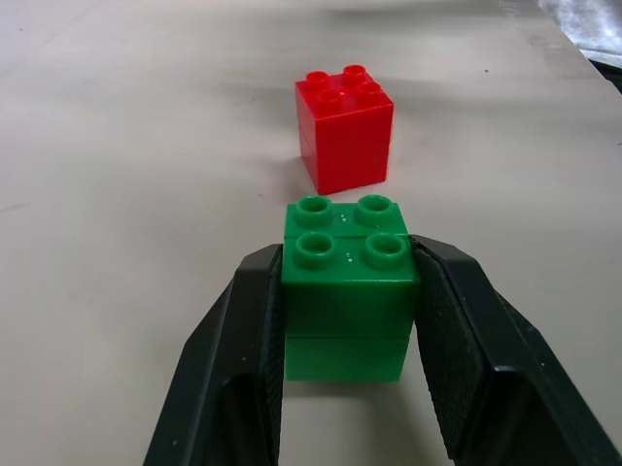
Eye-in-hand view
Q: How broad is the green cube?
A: 0.029 m
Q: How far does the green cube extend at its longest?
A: 0.047 m
